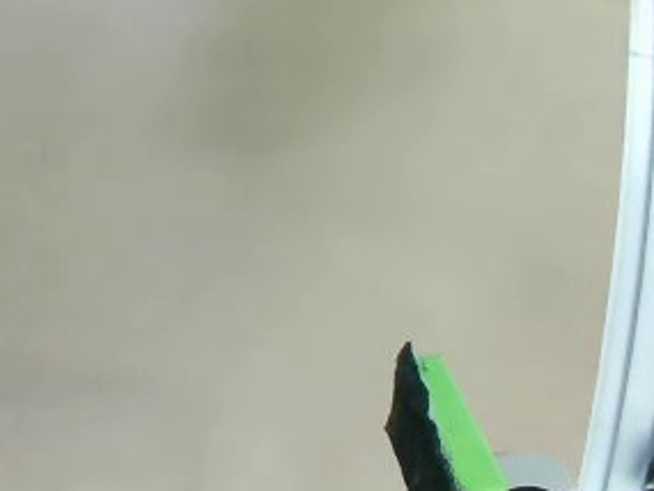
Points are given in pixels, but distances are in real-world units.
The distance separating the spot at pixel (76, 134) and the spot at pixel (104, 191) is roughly 2.2 centimetres.
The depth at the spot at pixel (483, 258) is 30.7 centimetres.
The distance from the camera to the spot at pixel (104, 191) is 27.9 centimetres.
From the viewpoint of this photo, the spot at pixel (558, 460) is 31.6 centimetres away.
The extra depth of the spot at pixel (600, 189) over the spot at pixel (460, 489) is 21.0 centimetres.
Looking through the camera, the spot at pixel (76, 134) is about 27.6 centimetres away.
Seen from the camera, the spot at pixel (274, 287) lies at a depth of 29.2 centimetres.
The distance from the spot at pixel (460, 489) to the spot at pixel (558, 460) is 22.7 centimetres.
